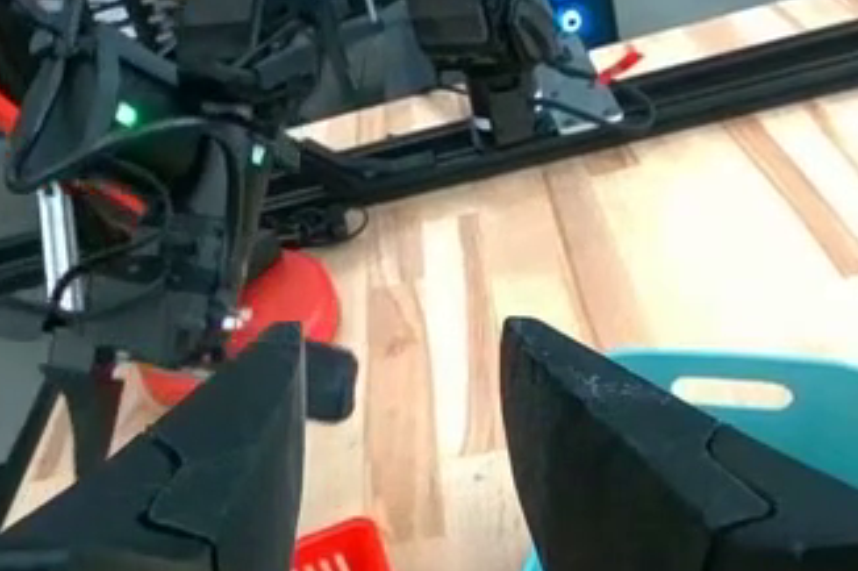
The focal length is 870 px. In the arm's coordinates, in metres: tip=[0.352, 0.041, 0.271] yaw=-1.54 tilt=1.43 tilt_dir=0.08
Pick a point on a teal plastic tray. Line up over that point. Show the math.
Teal plastic tray: pixel (854, 424)
Spot straight below the gripper: below the image
Error right in the image ~ 0.129 m
Error up in the image ~ 0.173 m
Image right, in the arm's axes = (cos(yaw), sin(yaw)) = (cos(-1.54), sin(-1.54)) = (0.031, -1.000)
Image up, in the arm's axes = (-sin(yaw), cos(yaw)) = (1.000, 0.031)
Move = error right * image right + error up * image up = 0.129 * (0.031, -1.000) + 0.173 * (1.000, 0.031) = (0.177, -0.124) m
New position = tip + move = (0.352, 0.041) + (0.177, -0.124) = (0.529, -0.083) m
Length of the move = sqrt(0.177**2 + (-0.124)**2) = 0.216 m
Lined up already (within 0.02 m)? 0.216 >= 0.02, so no
